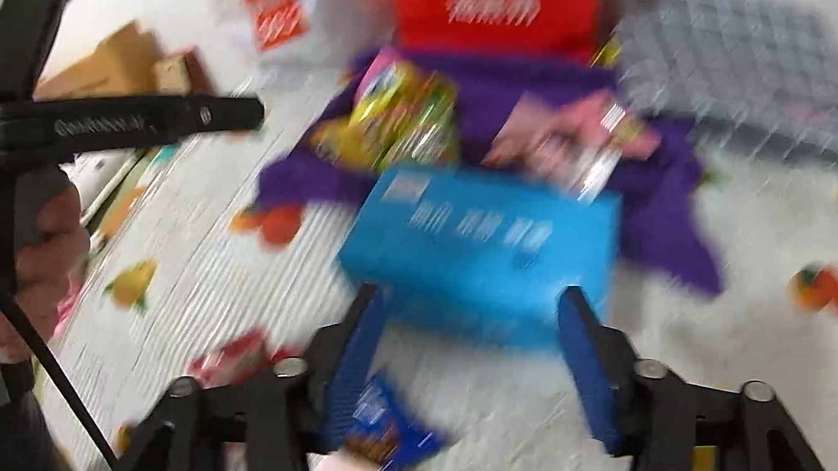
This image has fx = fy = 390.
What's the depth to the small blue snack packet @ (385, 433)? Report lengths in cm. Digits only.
18.0
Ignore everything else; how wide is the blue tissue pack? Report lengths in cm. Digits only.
10.3
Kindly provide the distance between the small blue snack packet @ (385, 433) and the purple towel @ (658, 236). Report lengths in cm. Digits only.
21.1
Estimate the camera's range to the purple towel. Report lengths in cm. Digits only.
23.7
